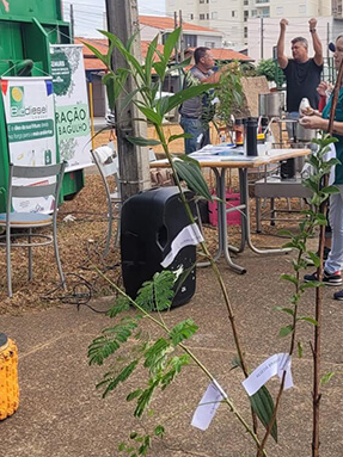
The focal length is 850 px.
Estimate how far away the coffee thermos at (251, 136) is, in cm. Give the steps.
Edge pixels: (251, 117), (251, 157)
Real span across the view ~ 34.4 cm
Apparent span = 157 - 117 = 40 px
Depth = focal length * real span / apparent span = 850 * 34.4 / 40 = 731.0 cm
